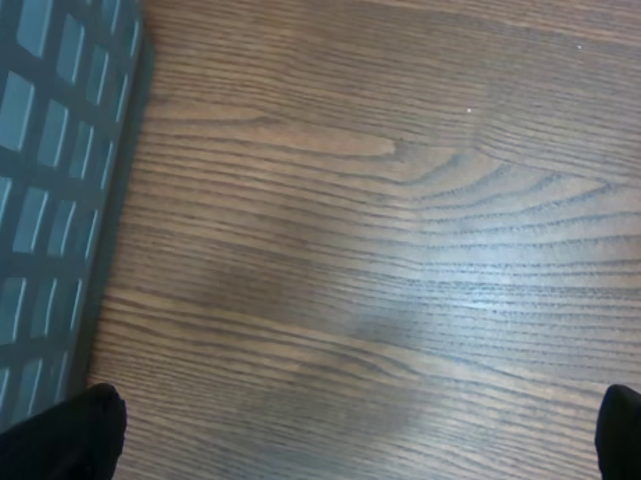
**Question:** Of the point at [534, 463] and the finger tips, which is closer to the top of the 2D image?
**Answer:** The finger tips.

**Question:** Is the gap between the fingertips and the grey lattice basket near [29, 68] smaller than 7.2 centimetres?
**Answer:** No.

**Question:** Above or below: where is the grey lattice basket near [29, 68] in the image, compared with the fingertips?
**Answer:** Above.

